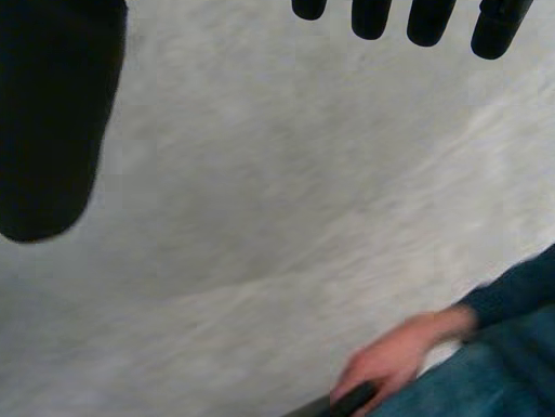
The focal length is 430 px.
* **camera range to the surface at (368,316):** 38.2 inches
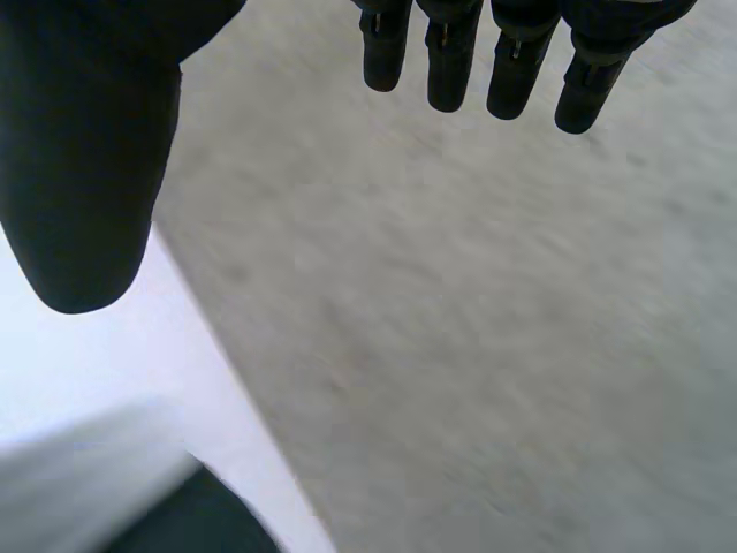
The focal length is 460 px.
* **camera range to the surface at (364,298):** 23.9 inches
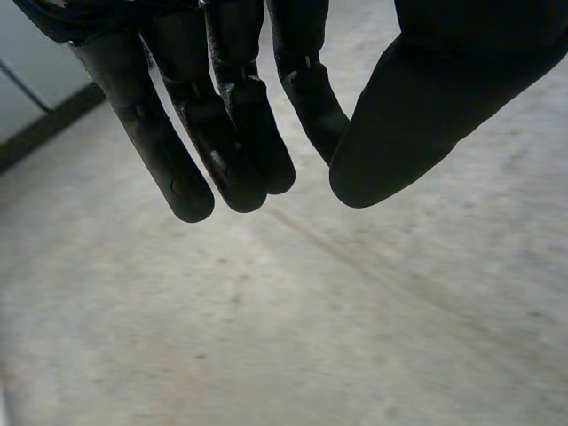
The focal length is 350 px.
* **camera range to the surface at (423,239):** 21.4 inches
